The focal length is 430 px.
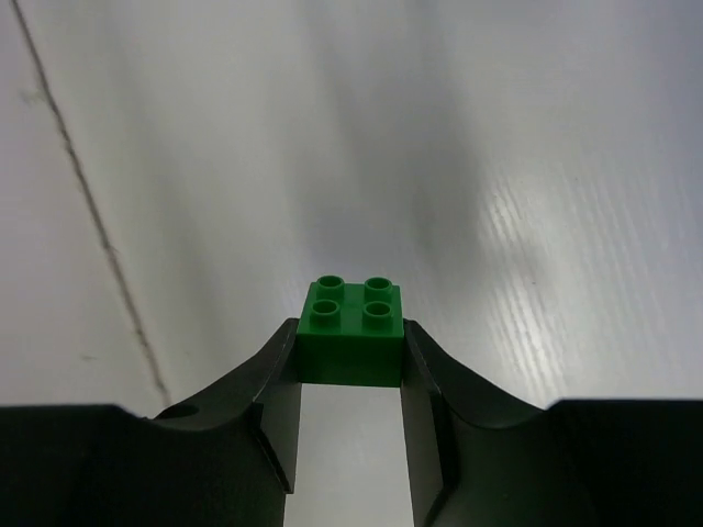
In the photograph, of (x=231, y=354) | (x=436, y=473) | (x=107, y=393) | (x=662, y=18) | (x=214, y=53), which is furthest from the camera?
(x=107, y=393)

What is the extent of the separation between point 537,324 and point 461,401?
0.523ft

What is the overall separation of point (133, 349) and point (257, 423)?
23.8cm

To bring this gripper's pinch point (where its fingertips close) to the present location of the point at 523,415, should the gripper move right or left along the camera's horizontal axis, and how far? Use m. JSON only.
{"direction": "right", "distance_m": 0.030}

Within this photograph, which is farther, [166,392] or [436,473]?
[166,392]

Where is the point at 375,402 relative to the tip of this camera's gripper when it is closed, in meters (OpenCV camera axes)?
(0.012, 0.055, 0.099)

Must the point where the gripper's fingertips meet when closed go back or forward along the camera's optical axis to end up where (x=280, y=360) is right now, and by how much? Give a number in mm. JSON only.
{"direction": "back", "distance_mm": 43}

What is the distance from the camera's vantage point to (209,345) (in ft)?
0.870

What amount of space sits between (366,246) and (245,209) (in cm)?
7.3

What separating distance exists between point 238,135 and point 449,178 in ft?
0.389

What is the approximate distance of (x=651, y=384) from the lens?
0.706 feet

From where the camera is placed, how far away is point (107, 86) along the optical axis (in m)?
0.253

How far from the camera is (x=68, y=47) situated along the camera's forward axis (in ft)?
0.834

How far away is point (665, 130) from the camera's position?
19.7 centimetres

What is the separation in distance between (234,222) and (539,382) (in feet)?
0.622

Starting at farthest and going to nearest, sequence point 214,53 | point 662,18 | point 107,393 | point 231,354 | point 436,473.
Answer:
1. point 107,393
2. point 231,354
3. point 214,53
4. point 662,18
5. point 436,473

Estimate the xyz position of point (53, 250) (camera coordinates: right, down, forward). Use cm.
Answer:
(-19.7, -1.2, 27.5)

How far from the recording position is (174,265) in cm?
26.2

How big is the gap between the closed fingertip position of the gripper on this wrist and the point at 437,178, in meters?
0.108

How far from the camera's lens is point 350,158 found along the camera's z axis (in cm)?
22.9

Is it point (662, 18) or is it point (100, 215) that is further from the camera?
point (100, 215)

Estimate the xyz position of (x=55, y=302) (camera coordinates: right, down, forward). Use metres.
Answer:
(-0.200, 0.022, 0.281)

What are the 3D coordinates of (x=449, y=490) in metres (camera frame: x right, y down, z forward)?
(0.015, 0.038, 0.073)

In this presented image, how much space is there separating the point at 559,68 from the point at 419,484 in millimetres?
194

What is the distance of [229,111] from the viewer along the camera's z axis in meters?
0.239

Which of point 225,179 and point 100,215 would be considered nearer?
point 225,179

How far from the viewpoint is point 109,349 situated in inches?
10.95
